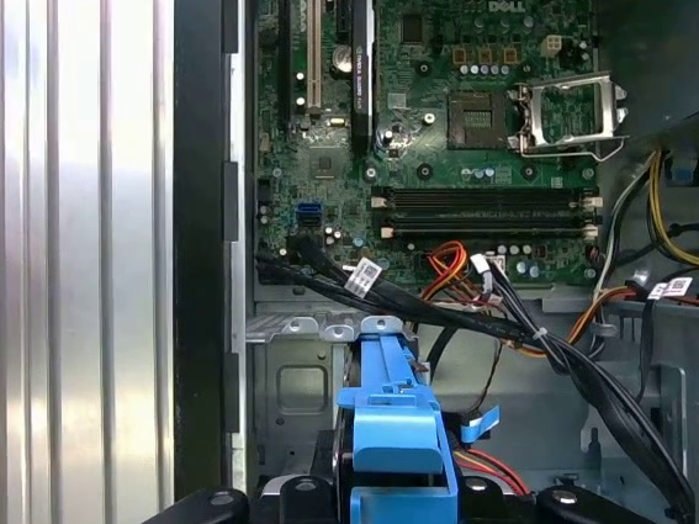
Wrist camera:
- the spot at (117, 438) depth (cm): 36.3
- depth to the spot at (340, 239) (cm): 34.7
- the spot at (340, 239) ↔ the spot at (127, 460) distance (cm): 23.0
- straight-line distance the spot at (169, 465) to the spot at (117, 438) (cm): 4.4
- the spot at (64, 188) / the spot at (613, 211) distance (cm): 40.6
- distance from camera to the spot at (155, 28) (cm): 37.1
- the spot at (127, 460) camera distance (cm): 36.3
